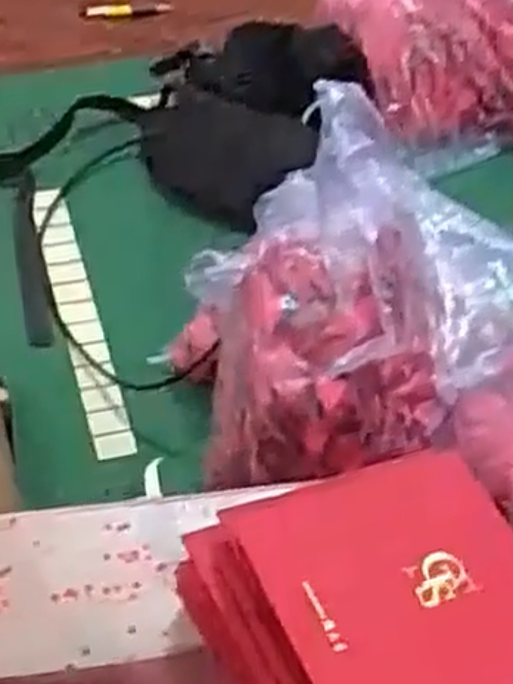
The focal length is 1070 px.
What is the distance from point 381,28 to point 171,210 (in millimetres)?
330

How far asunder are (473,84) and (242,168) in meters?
0.306

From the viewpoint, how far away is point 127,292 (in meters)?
1.361

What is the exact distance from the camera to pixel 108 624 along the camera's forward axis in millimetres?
613

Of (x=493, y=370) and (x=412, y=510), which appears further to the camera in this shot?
(x=493, y=370)

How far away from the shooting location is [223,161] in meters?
1.291

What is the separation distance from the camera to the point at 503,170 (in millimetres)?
1352

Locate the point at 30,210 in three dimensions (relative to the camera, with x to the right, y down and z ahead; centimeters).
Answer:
(-25.8, -14.7, 124.5)

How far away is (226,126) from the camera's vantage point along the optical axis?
4.262ft

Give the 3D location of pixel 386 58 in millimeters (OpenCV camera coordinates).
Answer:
(156, -335, 1365)

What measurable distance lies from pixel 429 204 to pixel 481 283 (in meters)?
0.074

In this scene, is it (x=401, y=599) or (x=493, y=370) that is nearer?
(x=401, y=599)

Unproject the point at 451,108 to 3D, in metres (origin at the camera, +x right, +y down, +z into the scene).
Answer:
(0.237, -0.279, 1.375)

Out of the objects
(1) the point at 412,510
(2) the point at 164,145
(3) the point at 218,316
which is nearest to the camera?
(1) the point at 412,510

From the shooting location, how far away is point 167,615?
620 millimetres

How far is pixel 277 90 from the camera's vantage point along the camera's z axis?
144.0cm

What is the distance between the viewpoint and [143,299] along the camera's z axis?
136.3 cm

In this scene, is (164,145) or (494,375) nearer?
(494,375)

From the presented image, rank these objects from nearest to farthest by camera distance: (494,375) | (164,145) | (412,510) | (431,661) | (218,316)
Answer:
(431,661) → (412,510) → (494,375) → (218,316) → (164,145)

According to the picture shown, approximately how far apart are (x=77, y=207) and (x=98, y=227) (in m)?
0.035

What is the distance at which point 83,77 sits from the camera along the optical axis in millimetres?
1346

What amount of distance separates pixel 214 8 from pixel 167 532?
1.158 meters

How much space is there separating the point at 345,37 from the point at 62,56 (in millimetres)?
435
